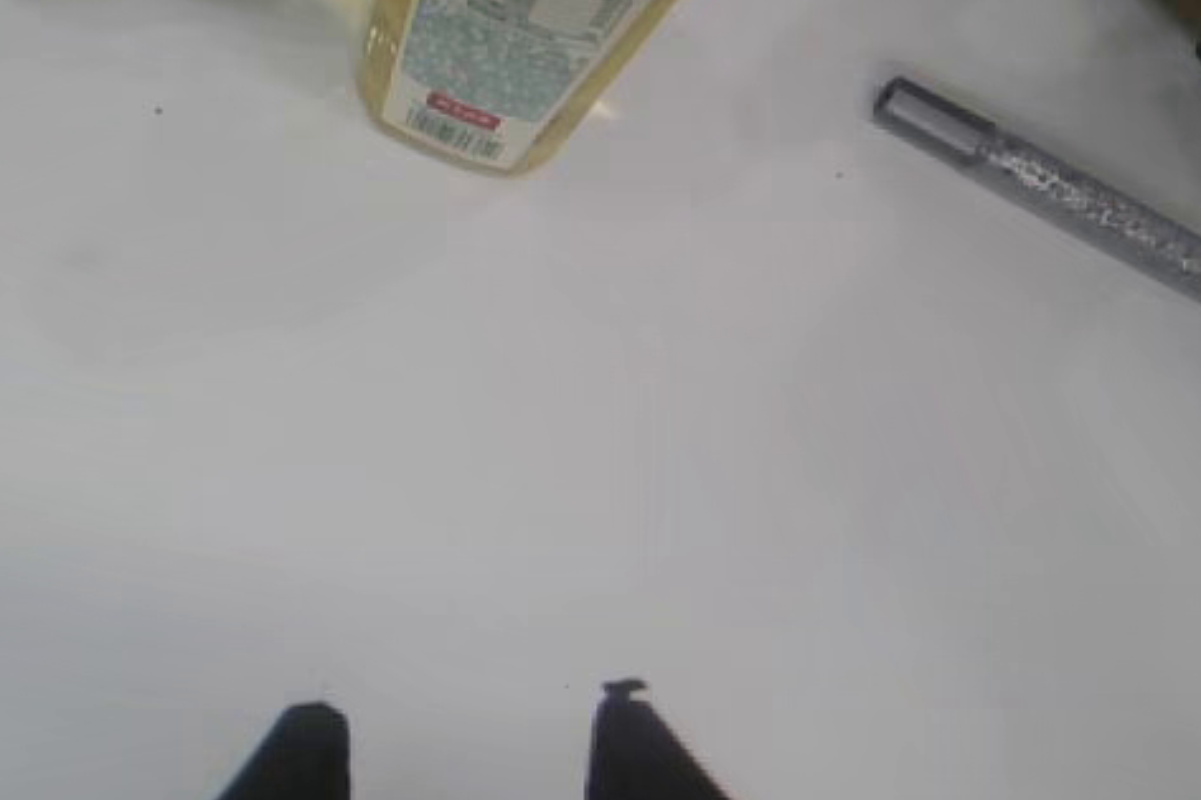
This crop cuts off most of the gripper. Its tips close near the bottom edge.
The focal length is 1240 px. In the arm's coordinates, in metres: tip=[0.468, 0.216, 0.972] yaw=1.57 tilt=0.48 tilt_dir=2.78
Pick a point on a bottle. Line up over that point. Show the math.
Bottle: pixel (516, 3)
Where the gripper would land: (314, 651)
Gap right in the picture ≈ 0.031 m
Gap up in the picture ≈ 0.132 m
Picture right, in the arm's axes = (cos(yaw), sin(yaw)) = (cos(1.57), sin(1.57)) = (0.001, 1.000)
Picture up, in the arm's axes = (-sin(yaw), cos(yaw)) = (-1.000, 0.001)
Move = gap right × picture right + gap up × picture up = 0.031 × (0.001, 1.000) + 0.132 × (-1.000, 0.001) = (-0.132, 0.031) m
Goal = tip + move = (0.468, 0.216) + (-0.132, 0.031) = (0.336, 0.247) m
Distance to move = √((-0.132)² + 0.031²) = 0.136 m
Lined up before the move (within 0.02 m)? 0.136 ≥ 0.02, so no
